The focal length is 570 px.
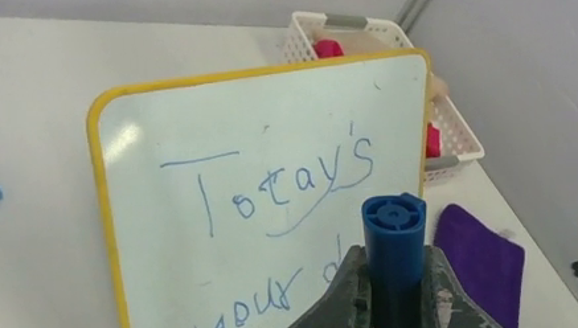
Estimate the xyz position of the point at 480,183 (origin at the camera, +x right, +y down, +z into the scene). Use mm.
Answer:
(310, 31, 889)

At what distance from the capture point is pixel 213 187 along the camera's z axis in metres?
0.471

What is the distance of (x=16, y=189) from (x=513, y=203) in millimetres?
739

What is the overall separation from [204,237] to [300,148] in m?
0.112

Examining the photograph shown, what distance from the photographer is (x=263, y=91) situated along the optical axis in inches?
18.74

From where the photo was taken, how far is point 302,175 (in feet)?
1.722

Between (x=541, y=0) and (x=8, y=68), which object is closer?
(x=8, y=68)

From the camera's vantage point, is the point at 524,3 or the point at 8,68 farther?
the point at 524,3

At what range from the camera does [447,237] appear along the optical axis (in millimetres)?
760

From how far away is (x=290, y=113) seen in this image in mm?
498

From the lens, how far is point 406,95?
0.583 meters

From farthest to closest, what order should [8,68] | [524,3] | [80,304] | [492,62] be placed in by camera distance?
[492,62]
[524,3]
[8,68]
[80,304]

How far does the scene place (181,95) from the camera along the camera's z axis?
1.427ft

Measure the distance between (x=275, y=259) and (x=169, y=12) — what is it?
18.82 inches

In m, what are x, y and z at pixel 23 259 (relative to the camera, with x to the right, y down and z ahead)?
(-0.235, 0.088, 0.569)

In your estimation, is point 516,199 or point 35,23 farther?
point 516,199

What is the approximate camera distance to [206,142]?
1.499 feet

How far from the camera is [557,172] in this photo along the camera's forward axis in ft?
2.877

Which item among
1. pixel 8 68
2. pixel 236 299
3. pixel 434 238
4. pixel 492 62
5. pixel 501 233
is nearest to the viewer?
pixel 236 299

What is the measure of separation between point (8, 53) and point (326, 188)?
1.344 feet

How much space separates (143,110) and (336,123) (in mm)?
182

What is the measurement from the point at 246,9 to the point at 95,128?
22.34 inches

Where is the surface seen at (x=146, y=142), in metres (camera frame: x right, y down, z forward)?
(-0.096, -0.015, 0.427)
